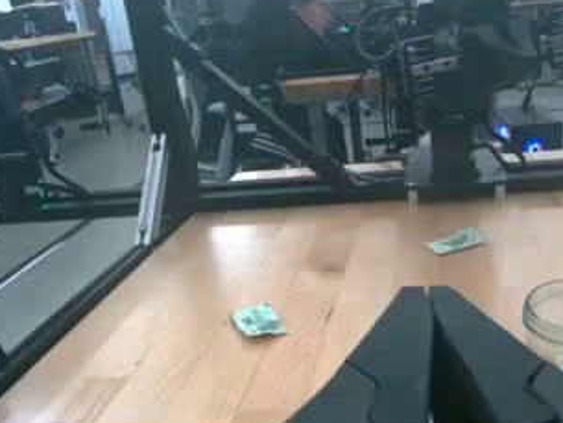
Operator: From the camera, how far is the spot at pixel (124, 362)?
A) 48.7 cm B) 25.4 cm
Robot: A
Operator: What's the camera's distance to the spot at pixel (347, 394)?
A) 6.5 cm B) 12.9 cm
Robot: A
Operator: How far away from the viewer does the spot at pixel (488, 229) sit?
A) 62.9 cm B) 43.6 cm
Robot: A
